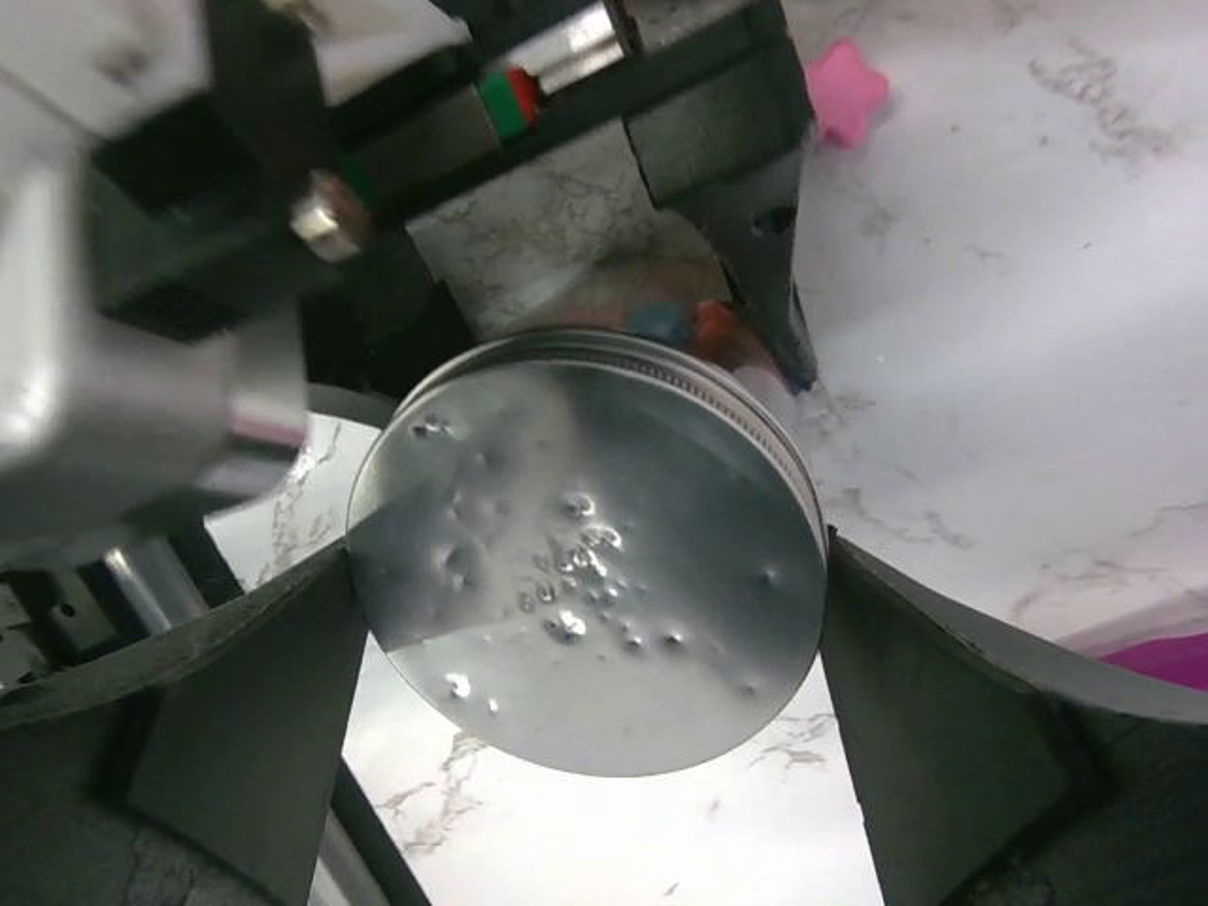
The physical width of the lid seen at (589, 542) comes out to three inches.
From the viewpoint of this photo, the lid seen at (589, 542) is five inches away.
